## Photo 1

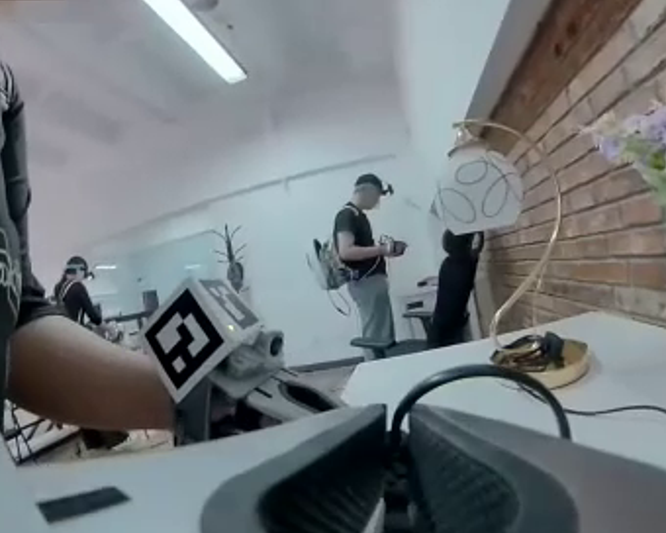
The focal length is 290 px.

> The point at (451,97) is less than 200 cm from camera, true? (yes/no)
yes
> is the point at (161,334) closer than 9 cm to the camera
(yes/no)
no
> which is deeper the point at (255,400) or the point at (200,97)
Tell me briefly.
I'd go with the point at (200,97).
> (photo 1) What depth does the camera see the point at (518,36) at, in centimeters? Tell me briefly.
Roughly 49.4 cm from the viewpoint.
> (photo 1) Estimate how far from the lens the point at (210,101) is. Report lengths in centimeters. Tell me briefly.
341.1 cm or so.
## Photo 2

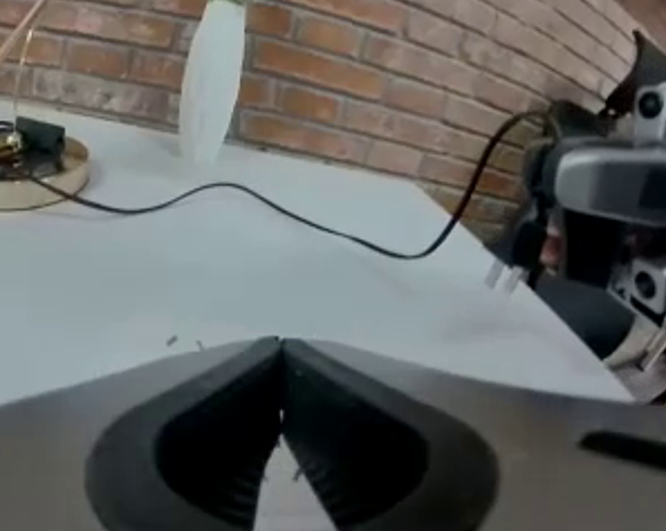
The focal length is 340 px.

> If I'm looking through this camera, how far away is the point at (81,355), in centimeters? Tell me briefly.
It's 15.8 cm away.
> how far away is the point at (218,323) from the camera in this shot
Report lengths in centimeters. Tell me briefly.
Maybe 21.4 cm.
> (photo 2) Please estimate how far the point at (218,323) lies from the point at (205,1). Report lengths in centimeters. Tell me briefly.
About 47.7 cm.
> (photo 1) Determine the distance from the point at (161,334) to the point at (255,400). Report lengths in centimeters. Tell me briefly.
About 8.5 cm apart.
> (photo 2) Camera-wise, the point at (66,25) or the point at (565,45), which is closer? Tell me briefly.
The point at (66,25) is closer to the camera.
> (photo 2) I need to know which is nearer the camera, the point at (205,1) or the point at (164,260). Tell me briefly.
Closer: the point at (164,260)
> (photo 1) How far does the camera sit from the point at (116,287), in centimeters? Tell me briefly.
Maybe 380.6 cm.
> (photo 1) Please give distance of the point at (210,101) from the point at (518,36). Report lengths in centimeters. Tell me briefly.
Around 384.3 cm.
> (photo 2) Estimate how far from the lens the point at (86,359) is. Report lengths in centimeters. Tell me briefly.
Around 15.8 cm.
